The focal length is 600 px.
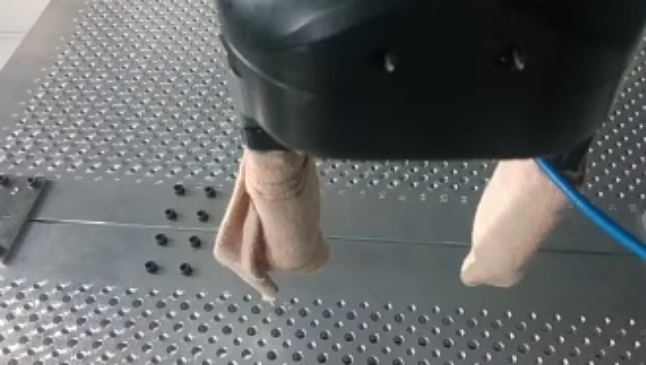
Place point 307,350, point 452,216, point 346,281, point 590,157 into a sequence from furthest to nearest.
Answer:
point 590,157
point 452,216
point 346,281
point 307,350

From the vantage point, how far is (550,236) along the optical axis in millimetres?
542

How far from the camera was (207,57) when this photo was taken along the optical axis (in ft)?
2.449

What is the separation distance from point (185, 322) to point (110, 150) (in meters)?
0.233

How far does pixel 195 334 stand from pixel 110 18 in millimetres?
490

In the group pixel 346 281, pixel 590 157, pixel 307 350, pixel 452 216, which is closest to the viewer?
pixel 307 350

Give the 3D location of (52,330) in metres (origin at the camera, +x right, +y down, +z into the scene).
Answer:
(-0.221, 0.122, 0.503)

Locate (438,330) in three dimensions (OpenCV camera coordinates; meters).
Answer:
(0.095, 0.122, 0.482)

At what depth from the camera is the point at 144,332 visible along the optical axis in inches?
19.54

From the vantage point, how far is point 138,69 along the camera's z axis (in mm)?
736

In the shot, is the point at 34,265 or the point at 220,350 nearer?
the point at 220,350

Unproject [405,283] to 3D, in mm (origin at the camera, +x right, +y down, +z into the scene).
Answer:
(72, 89, 515)

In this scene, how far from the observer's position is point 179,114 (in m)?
0.679

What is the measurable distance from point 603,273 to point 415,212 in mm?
177

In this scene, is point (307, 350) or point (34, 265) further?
point (34, 265)

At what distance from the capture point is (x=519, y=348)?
0.467 m

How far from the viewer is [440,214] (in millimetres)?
564

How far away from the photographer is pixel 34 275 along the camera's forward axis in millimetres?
541

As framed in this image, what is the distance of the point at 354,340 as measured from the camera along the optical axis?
0.480 m

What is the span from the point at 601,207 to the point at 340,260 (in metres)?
0.259

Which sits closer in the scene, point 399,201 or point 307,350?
point 307,350

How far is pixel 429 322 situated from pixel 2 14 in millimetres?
708

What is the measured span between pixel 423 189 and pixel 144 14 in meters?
0.458
